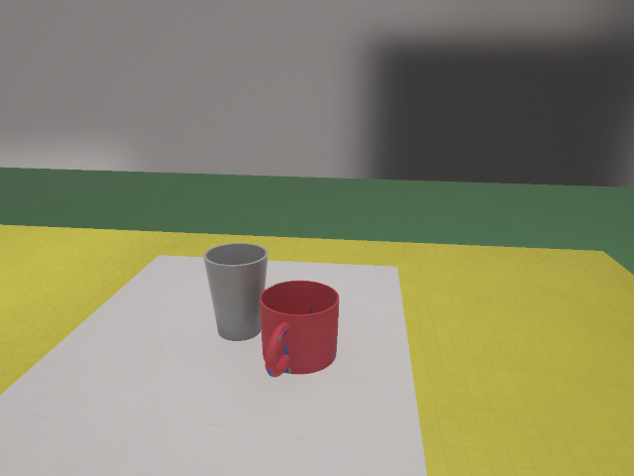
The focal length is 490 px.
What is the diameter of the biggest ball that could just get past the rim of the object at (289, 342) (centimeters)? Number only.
7
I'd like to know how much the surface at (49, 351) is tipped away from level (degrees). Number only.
2
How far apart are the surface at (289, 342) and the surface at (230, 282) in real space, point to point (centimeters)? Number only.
9
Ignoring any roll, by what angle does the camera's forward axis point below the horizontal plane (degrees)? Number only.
19
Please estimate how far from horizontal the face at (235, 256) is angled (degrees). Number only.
83
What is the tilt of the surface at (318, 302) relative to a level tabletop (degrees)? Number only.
89
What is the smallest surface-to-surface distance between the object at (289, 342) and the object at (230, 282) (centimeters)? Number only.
1
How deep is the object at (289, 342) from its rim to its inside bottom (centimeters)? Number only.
6
